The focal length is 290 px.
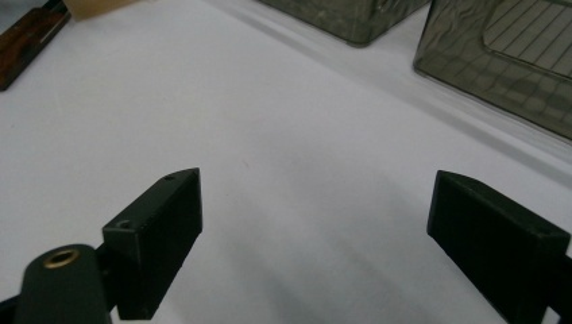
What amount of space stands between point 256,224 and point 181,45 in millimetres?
173

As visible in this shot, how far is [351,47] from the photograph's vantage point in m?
0.220

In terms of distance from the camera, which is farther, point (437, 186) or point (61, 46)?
point (61, 46)

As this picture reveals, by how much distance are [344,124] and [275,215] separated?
0.229 ft

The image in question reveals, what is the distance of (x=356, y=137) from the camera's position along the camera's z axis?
0.548ft

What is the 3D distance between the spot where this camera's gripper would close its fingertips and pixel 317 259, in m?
0.038

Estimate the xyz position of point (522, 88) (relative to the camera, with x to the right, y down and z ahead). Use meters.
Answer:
(0.129, -0.040, 0.158)

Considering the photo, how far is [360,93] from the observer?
189 mm

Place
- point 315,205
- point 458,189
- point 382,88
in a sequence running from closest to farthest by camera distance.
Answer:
point 458,189, point 315,205, point 382,88

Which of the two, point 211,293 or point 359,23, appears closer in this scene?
point 211,293

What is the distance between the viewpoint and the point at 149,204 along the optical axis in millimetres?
71

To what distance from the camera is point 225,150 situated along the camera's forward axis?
0.166 metres

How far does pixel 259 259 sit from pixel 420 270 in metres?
0.068

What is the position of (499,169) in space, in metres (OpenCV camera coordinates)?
(0.110, 0.004, 0.150)

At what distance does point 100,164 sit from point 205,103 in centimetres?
7.1

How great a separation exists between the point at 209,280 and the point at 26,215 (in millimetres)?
105

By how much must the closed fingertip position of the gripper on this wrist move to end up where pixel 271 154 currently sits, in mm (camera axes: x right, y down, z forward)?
(-16, -11, 50)

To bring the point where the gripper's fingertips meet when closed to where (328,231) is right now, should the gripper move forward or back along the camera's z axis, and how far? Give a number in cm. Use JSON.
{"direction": "forward", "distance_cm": 2.1}

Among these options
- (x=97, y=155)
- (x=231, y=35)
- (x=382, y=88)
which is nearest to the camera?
(x=97, y=155)

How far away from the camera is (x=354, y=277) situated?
121mm

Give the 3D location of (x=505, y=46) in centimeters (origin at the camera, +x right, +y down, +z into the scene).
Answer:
(11.5, -6.1, 15.3)

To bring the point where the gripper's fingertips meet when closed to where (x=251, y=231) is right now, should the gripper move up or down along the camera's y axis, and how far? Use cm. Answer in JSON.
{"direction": "down", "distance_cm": 2.6}

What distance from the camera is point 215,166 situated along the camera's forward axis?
160 millimetres

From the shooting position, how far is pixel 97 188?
15.6 cm

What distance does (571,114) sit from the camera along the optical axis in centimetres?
14.9

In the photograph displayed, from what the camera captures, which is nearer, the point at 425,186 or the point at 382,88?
the point at 425,186
